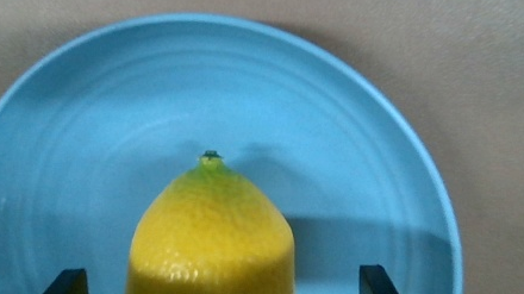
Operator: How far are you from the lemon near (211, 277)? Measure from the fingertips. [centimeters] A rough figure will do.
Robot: Approx. 3 cm
